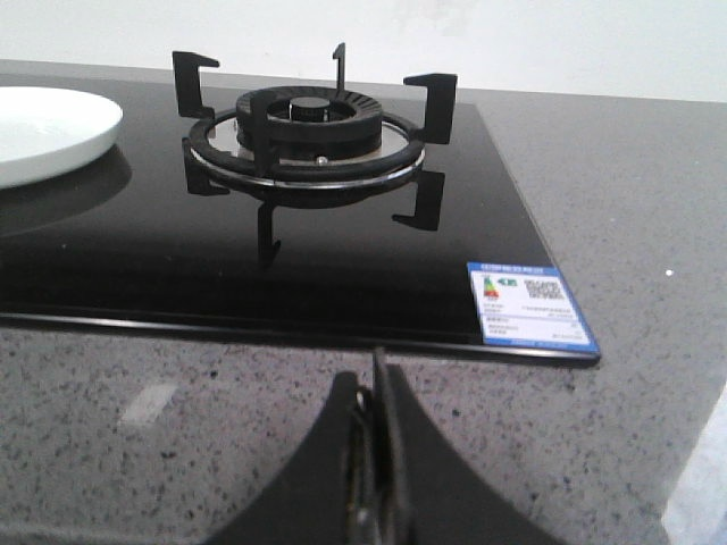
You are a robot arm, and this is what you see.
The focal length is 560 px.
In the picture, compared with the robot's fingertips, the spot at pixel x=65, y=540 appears lower.
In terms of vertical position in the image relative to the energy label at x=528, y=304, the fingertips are further down.
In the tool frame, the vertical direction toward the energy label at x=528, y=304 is down.
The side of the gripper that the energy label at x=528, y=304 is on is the right.
